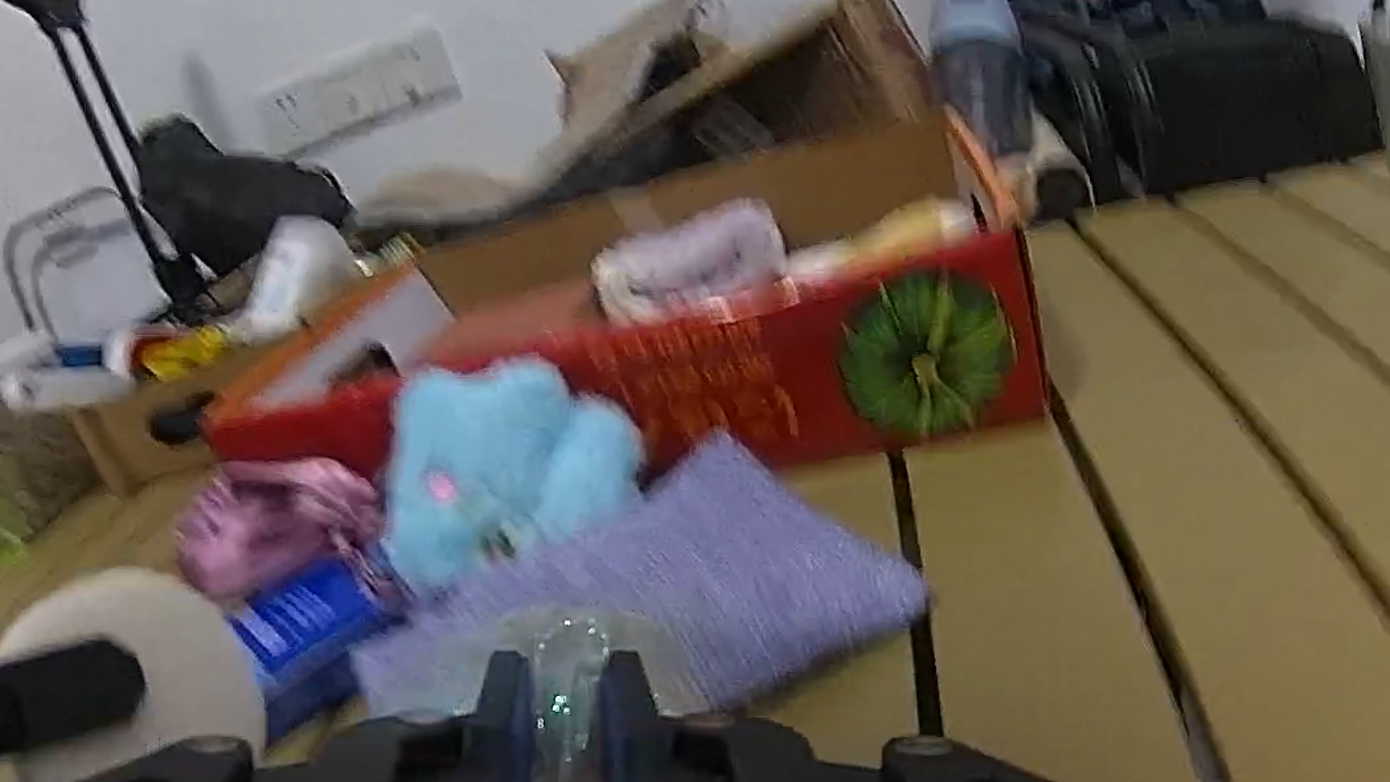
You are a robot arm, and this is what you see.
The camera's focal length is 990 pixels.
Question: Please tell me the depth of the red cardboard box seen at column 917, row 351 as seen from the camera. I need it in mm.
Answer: 298 mm

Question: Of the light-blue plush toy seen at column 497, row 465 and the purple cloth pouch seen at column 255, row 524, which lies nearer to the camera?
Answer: the light-blue plush toy

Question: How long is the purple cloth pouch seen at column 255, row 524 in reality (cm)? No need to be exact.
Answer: 7 cm

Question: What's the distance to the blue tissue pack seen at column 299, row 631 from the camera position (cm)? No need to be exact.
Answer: 30 cm

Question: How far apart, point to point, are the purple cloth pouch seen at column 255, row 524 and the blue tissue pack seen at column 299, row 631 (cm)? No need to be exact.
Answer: 6 cm

